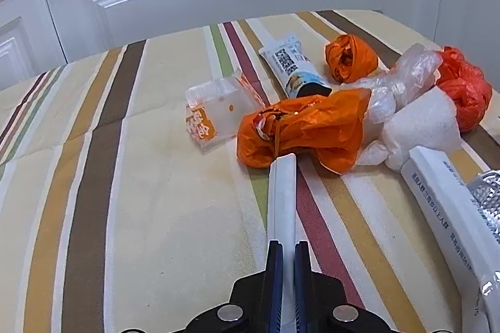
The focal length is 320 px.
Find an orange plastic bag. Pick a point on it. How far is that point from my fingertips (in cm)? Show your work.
Where the fingertips would meet: at (289, 256), depth ≈ 13.1 cm
Orange plastic bag: at (327, 125), depth ≈ 16.1 cm
Forward = object depth − fingertip depth = 16.1 − 13.1 = 3.0 cm
Right of the fingertips ≈ 1.9 cm
Down from the fingertips ≈ -6.0 cm
Straight-line distance = √(forward² + right² + down²) = √(3.0² + 1.9² + (-6.0)²) = 7.0 cm
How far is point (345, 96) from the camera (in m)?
0.16
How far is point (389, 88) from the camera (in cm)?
19.1
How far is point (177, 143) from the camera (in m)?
0.22
